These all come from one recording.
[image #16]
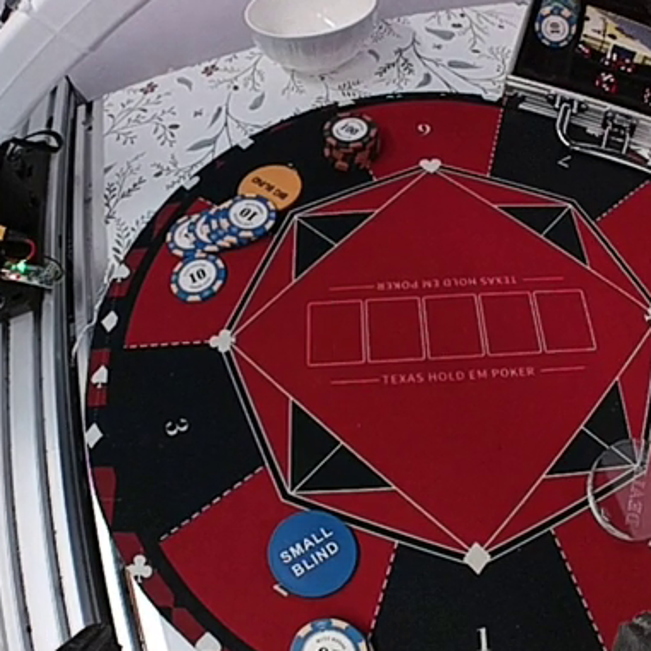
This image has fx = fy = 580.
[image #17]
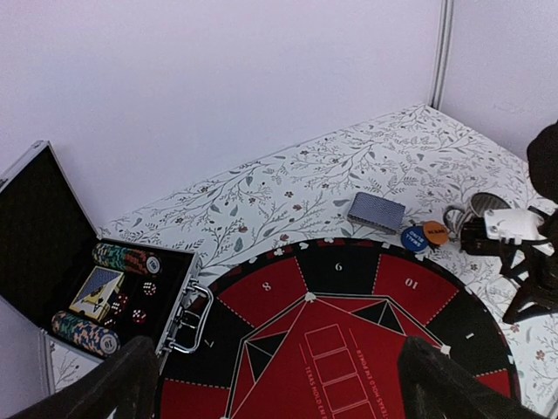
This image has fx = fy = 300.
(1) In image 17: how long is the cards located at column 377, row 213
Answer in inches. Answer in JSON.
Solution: {"result_in": 4}
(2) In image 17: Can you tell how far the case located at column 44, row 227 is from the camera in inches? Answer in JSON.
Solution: {"result_in": 14}
